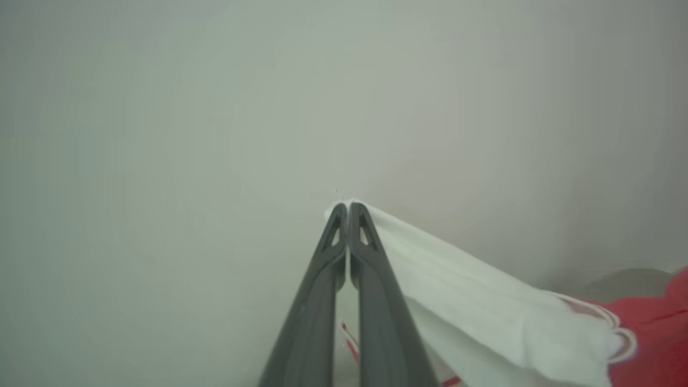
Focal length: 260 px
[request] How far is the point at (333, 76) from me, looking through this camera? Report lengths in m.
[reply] 0.378 meters
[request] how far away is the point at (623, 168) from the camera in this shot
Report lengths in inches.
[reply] 24.3 inches
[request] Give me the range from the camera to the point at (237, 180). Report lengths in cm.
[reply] 38.6 centimeters
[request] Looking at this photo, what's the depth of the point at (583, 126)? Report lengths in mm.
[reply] 537 millimeters
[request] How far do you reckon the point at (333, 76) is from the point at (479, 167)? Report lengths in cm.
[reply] 32.1 centimeters
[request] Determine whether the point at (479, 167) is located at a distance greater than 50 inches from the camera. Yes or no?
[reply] no
